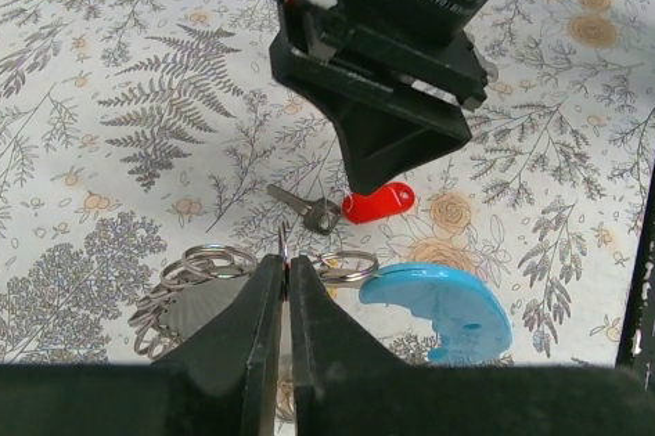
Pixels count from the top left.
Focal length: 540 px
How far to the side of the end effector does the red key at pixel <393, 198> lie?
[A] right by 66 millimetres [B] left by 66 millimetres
[A]

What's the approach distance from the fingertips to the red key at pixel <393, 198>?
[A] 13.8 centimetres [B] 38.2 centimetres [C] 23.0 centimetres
[A]

